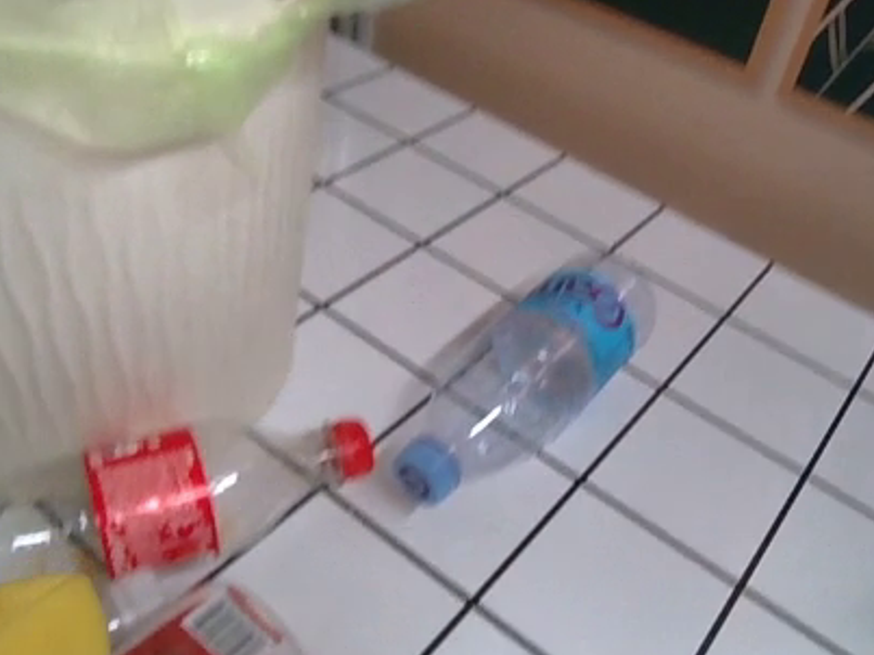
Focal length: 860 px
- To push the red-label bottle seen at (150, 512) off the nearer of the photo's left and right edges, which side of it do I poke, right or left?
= right
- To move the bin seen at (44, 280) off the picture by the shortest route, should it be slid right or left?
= left
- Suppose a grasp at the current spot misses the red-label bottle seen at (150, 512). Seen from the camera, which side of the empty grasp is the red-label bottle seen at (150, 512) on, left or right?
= left
